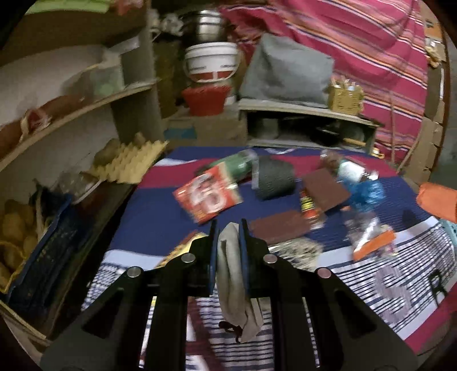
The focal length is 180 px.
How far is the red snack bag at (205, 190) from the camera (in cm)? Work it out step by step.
True span ~ 7.1 cm
Edge pixels: (197, 176), (218, 213)
Span in pixels = sqrt((218 - 197)**2 + (213 - 176)**2) = 43 px
Distance = focal length * true span / span in pixels = 180 * 7.1 / 43 = 29.7 cm
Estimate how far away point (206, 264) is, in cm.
7.2
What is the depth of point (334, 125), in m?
0.846
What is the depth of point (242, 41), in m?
0.875
